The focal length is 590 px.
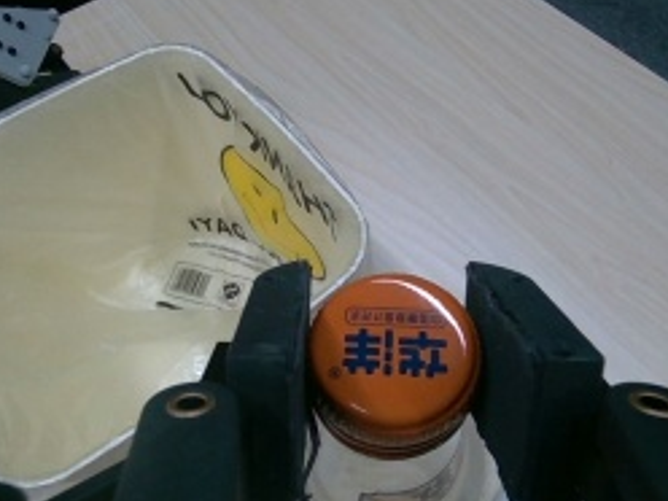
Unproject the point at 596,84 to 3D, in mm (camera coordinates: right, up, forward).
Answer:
(204, 128, 455)

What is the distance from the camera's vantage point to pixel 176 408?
0.069 metres

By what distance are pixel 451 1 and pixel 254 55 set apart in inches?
7.01

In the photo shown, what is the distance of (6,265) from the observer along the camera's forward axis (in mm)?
286

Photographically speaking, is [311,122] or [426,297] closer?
[426,297]

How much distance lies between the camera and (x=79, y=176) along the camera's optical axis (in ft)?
0.974

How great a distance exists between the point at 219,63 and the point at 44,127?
8.5cm

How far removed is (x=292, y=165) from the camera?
0.819 feet

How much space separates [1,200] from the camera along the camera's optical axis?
0.897 ft

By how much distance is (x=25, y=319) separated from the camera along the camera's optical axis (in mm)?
271

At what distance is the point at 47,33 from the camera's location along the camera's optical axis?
332 mm

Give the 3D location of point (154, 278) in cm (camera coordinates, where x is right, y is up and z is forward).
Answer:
(-11.2, -1.8, 36.6)

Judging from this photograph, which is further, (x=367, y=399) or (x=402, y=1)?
(x=402, y=1)

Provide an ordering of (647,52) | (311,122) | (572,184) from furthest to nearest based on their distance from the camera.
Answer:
(647,52) > (311,122) > (572,184)

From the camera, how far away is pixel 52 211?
0.977 ft

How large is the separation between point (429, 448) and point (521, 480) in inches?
0.55

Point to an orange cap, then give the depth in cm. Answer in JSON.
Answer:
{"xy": [394, 351], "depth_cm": 8.6}
